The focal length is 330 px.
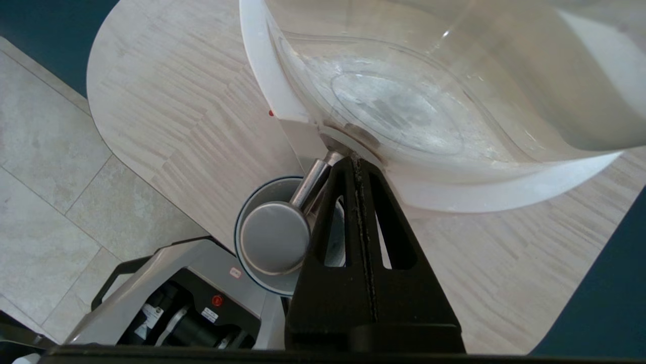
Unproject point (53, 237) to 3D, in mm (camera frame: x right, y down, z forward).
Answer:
(-1062, 216, 1274)

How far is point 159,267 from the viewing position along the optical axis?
3.055ft

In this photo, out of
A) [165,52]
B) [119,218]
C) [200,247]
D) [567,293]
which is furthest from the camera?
[119,218]

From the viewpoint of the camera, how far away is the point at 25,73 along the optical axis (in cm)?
138.6

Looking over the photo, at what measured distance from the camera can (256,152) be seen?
1.232 ft

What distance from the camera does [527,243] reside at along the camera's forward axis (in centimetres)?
35.9

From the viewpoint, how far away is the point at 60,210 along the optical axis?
50.68 inches

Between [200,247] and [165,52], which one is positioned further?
[200,247]

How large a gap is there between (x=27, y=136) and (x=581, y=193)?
1.820 m

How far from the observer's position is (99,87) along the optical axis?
1.286 feet

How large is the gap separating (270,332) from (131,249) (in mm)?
710

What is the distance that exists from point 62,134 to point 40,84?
25.8 centimetres

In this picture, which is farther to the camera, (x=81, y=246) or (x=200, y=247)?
(x=81, y=246)

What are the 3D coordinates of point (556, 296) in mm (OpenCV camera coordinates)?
(253, 122, 348)

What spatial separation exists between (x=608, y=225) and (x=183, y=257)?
0.922m

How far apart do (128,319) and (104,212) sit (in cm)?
52.5

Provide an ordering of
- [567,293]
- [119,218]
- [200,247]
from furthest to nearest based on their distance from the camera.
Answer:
[119,218] → [200,247] → [567,293]

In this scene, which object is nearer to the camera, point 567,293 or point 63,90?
point 567,293

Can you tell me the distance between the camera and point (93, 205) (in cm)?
127.7

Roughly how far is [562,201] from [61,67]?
970 millimetres

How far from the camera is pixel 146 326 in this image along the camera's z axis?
933mm

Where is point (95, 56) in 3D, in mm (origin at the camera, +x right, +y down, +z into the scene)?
(-281, -156, 398)

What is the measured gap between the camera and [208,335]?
36.10 inches
